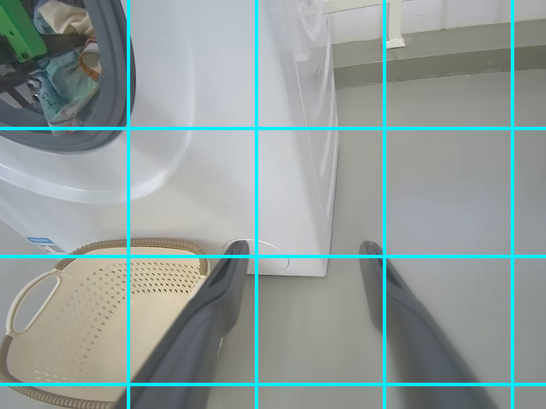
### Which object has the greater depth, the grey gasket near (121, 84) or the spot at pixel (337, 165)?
the spot at pixel (337, 165)

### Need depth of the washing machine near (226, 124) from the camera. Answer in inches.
10.1 in

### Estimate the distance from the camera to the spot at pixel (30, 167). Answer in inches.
15.3 in

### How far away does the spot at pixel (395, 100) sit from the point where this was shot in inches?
30.7 in

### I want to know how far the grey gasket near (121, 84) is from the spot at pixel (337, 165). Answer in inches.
18.0 in

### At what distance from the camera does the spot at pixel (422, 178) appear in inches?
21.5 in

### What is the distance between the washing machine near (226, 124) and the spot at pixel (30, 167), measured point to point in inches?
12.3 in

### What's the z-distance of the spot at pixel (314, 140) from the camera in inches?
12.6 in

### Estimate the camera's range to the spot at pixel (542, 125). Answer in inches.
22.1 in

